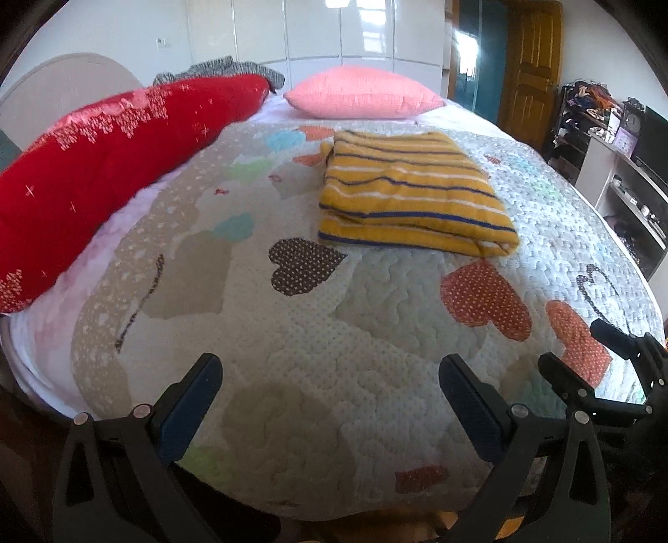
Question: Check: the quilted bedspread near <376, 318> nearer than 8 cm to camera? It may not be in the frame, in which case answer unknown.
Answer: No.

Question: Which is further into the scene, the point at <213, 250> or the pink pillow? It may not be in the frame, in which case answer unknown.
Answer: the pink pillow

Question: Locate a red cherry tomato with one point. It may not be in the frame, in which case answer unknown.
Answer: unknown

